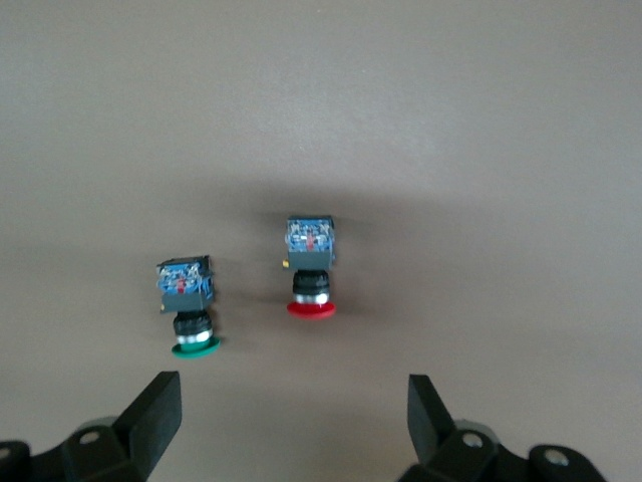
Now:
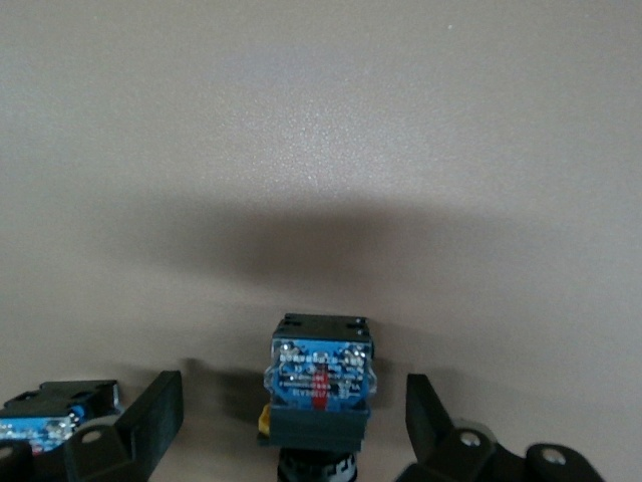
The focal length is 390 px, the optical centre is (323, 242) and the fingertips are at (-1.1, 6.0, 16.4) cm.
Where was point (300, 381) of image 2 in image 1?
[301, 238]
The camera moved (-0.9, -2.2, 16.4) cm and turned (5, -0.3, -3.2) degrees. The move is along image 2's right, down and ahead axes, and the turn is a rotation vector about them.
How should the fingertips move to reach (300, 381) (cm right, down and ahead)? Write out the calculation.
Same point in image 1: (301, 238)
Lens distortion: small
Without the rotation = (301, 238) rotated by (-5, 0.3, 3.2) degrees = (302, 271)
Parallax in y = 271 - 381 = -110 px
Pixels from centre = 271 - 242 = 29 px
Depth = (focal length * move down - pixels from centre * move ahead) / parallax = (390 * (-2.2) - 29 * 16.4) / (-110) = (-858 - 475.6) / (-110) = -1333.6 / (-110) = 12.1 cm
Right of the camera = (x - centre x) * depth / focal length = (300 - 323) * 12.1 / 390 = -0.7 cm
Down from the camera = (y - centre y) * depth / focal length = (381 - 242) * 12.1 / 390 = 4.3 cm
From the fingertips = (right, down, depth) - fingertips = (-0.7, 4.3, 12.1) - (-1.1, 6.0, 16.4) = (0.4, -1.7, -4.3) cm
Is that point where the fingertips would close? no
